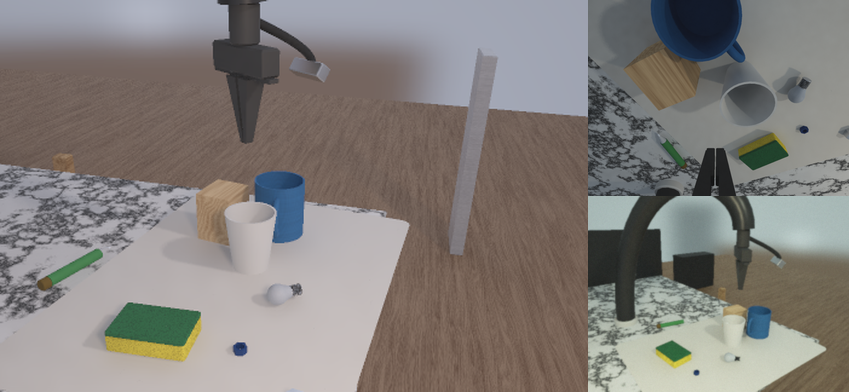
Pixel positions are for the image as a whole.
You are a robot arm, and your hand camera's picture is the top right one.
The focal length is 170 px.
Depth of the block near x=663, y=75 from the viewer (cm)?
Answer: It's 21.4 cm away.
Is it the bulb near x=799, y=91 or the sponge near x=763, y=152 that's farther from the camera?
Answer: The sponge is the farther one.
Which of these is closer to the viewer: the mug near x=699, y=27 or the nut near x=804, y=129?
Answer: It's the mug.
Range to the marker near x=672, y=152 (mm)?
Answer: Roughly 414 mm.
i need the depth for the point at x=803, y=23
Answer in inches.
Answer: I'd say 10.1 in.
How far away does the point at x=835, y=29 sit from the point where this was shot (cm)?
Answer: Roughly 26.2 cm from the viewpoint.
